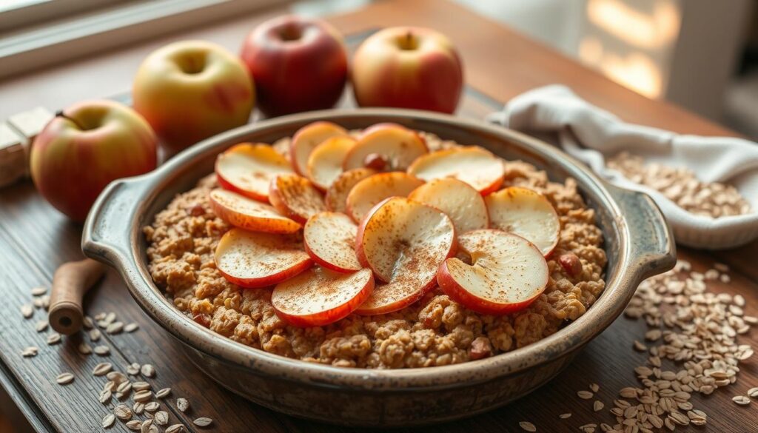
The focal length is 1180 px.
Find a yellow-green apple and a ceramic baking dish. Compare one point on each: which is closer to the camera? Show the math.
Yellow-green apple: at (89, 153), depth ≈ 74.9 cm
Ceramic baking dish: at (377, 387), depth ≈ 56.2 cm
Comparison: 56.2 < 74.9
Closer: ceramic baking dish
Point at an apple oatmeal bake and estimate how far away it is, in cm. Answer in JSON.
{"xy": [378, 251], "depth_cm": 65.3}
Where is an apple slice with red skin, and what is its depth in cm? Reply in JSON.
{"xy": [403, 252], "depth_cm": 66.0}
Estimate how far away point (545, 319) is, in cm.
62.4
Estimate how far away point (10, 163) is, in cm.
80.0
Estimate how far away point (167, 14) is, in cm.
105.0
